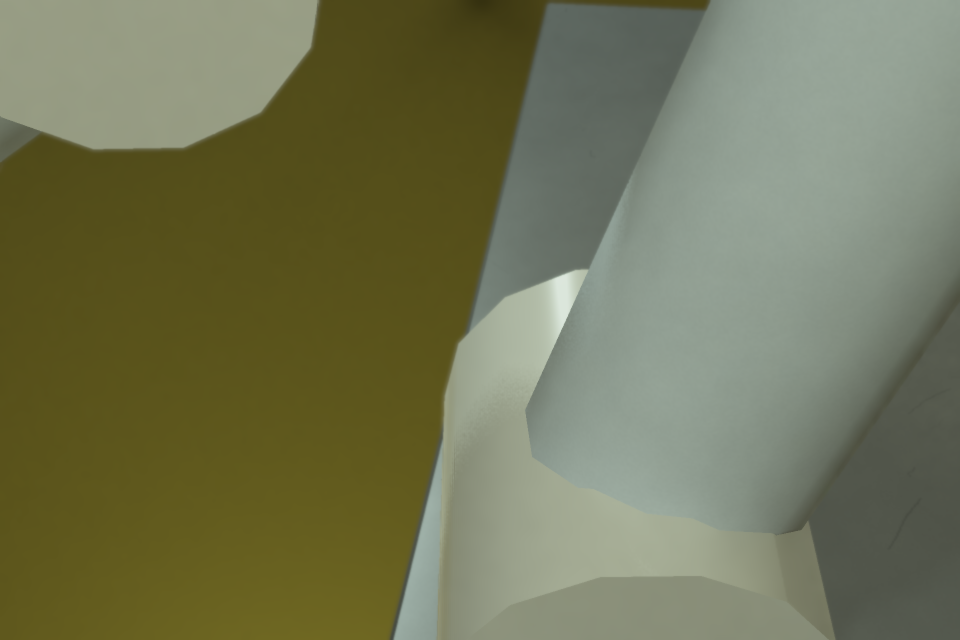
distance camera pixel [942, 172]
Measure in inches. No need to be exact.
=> ~9 inches
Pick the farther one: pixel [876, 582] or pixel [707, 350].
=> Pixel [876, 582]
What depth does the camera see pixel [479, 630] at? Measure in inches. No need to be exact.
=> ~11 inches
